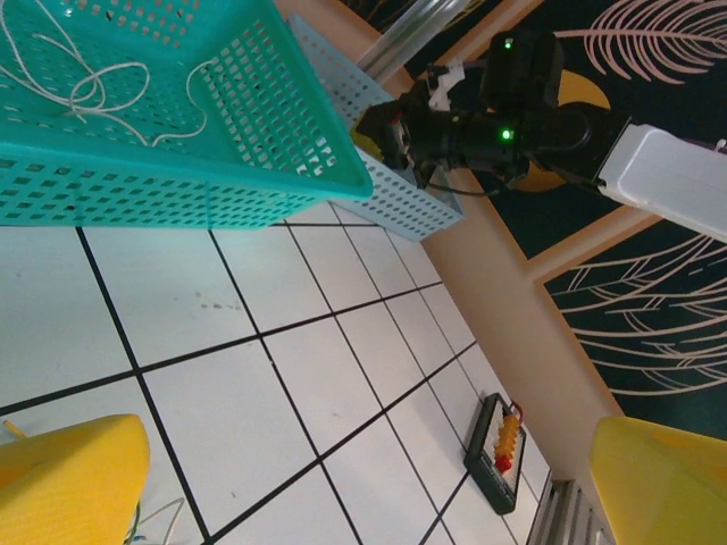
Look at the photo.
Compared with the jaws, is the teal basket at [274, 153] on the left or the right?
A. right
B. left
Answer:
B.
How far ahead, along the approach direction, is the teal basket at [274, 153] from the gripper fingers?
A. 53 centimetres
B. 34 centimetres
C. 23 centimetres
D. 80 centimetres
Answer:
B.
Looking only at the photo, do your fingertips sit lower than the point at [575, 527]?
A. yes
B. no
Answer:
B.
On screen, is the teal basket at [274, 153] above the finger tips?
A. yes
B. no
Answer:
A.
